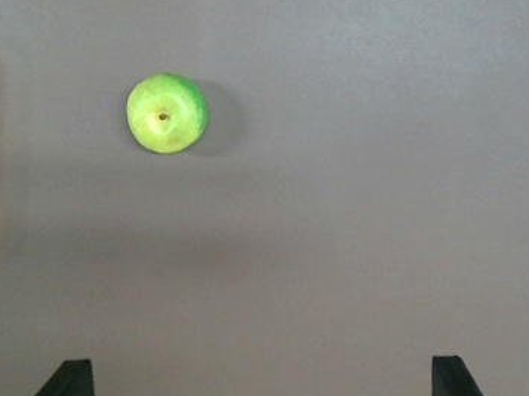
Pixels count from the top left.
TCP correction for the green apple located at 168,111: 0.117 m left / 0.059 m up.
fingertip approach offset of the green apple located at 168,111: 0.416 m.
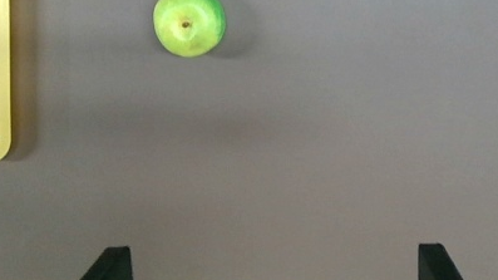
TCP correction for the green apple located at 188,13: 0.116 m left / 0.087 m up.
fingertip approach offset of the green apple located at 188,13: 0.385 m.
